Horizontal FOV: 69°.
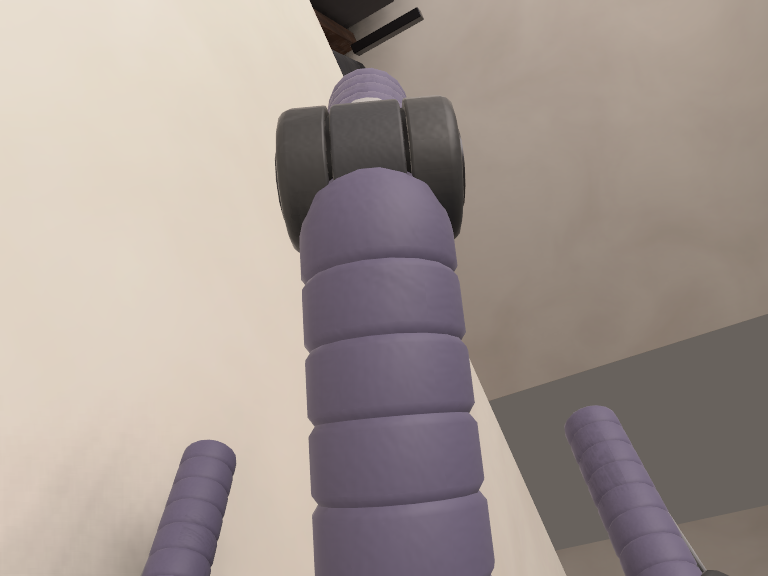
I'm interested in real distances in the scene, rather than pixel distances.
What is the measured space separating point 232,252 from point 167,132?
56 mm

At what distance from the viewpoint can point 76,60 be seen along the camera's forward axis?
0.20m

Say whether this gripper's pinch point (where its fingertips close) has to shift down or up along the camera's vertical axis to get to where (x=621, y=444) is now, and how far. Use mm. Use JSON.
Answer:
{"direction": "down", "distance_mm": 22}

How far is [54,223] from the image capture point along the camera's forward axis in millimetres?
163

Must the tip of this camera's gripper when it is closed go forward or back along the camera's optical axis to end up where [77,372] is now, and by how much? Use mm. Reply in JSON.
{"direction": "forward", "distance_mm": 20}

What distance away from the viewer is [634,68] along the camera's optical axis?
1.84m

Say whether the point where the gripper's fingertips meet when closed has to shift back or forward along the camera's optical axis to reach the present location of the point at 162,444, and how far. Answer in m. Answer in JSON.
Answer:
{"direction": "forward", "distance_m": 0.038}

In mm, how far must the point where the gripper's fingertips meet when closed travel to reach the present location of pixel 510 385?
2180

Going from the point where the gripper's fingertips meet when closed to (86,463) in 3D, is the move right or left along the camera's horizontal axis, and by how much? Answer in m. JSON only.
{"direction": "left", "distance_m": 0.079}

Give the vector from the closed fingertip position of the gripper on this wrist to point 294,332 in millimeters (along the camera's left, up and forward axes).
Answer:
(45, -6, 136)

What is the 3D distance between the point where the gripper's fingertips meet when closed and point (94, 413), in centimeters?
8.6

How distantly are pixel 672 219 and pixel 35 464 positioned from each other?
6.940ft

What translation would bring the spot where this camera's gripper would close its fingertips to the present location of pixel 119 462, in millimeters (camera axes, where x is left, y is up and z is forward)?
(75, -33, 22)

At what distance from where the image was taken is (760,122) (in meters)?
1.79

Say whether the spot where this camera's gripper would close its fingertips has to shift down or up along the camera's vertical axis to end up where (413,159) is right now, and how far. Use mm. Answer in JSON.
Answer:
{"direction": "up", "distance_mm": 26}

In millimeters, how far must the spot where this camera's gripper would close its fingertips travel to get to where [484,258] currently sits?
2021

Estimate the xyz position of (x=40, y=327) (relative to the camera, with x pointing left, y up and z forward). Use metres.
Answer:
(0.091, -0.010, 0.147)

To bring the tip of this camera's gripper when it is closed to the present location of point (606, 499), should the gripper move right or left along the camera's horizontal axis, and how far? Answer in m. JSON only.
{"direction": "right", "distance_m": 0.048}

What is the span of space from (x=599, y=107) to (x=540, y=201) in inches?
14.35

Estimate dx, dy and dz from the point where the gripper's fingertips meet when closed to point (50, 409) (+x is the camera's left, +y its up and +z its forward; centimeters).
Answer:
(8.6, -1.6, 0.9)
